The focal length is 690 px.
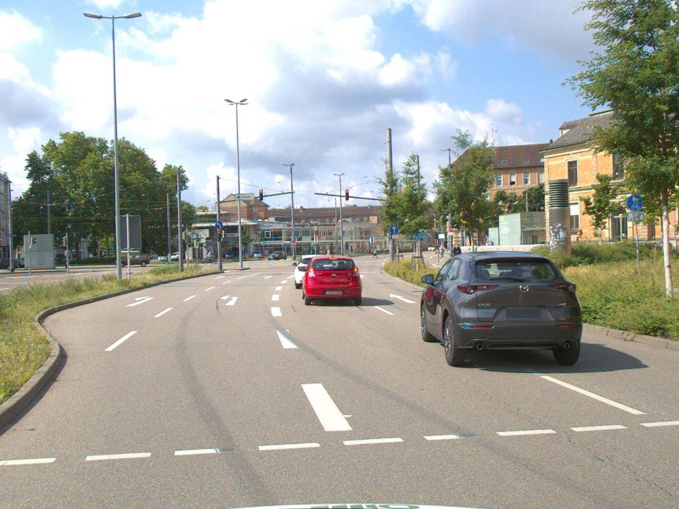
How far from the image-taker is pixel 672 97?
455 inches

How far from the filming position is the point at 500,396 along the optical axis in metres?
7.54

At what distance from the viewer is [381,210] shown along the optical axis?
46.0 m

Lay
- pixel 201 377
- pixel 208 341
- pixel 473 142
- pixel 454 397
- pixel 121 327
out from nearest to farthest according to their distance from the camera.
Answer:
pixel 454 397
pixel 201 377
pixel 208 341
pixel 121 327
pixel 473 142

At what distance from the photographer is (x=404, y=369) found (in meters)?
9.19

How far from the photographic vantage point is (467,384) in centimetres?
805

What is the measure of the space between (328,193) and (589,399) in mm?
48395

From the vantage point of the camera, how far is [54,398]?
7457 mm

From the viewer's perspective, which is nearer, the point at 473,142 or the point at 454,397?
the point at 454,397

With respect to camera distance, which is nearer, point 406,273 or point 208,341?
point 208,341

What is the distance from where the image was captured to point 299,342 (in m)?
12.0

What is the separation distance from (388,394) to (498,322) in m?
1.93

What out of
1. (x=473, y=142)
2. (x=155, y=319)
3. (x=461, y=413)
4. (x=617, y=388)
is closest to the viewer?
(x=461, y=413)

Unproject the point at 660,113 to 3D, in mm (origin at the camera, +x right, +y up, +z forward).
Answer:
(5440, 2275, 11698)

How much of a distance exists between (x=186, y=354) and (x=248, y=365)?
1506 mm

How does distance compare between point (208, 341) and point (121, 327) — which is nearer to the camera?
point (208, 341)

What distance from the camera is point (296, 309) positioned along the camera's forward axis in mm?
19874

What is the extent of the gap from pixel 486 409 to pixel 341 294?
43.3 feet

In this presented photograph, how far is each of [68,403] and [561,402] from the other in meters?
5.04

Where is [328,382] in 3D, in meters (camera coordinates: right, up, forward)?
(-0.14, -1.47, 8.25)

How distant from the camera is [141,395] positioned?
764 centimetres

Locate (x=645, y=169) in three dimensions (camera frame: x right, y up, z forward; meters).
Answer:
(5.16, 1.38, 11.64)

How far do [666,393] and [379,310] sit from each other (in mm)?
11486
